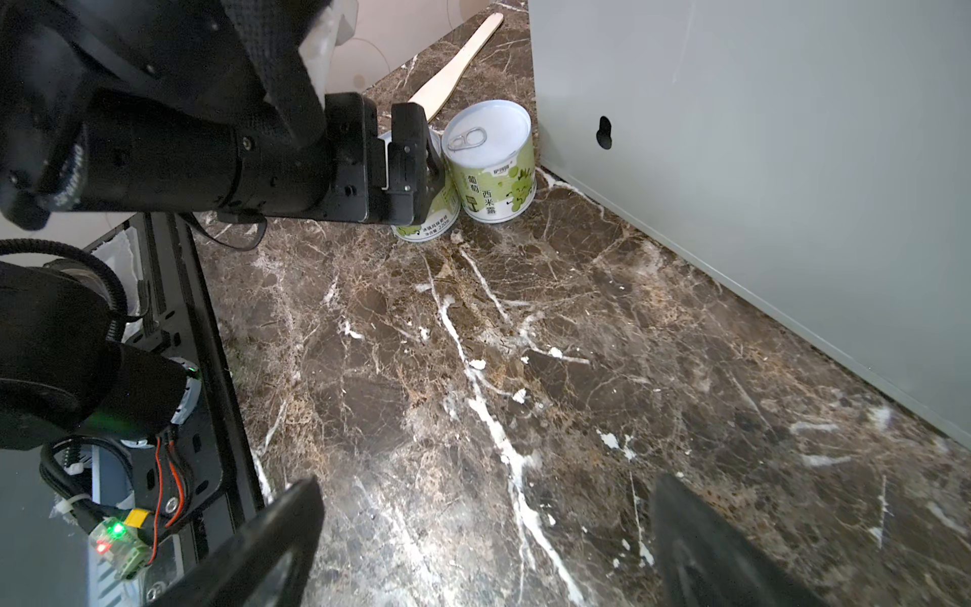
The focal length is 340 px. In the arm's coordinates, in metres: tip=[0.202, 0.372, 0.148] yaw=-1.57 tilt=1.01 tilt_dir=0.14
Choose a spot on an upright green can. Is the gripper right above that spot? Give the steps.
Upright green can: pixel (493, 168)
Going straight down, the gripper lands at: (531, 504)
Error right in the picture ≈ -0.005 m
Error up in the picture ≈ 0.213 m
Picture right, in the arm's axes = (cos(yaw), sin(yaw)) = (cos(-1.57), sin(-1.57)) = (0.001, -1.000)
Picture up, in the arm's axes = (-sin(yaw), cos(yaw)) = (1.000, 0.001)
Move = error right × picture right + error up × picture up = -0.005 × (0.001, -1.000) + 0.213 × (1.000, 0.001) = (0.213, 0.005) m
Target = tip + move = (0.202, 0.372) + (0.213, 0.005) = (0.415, 0.377) m
Distance to move = √(0.213² + 0.005²) = 0.213 m
Lined up (within 0.02 m)? 0.213 ≥ 0.02, so no
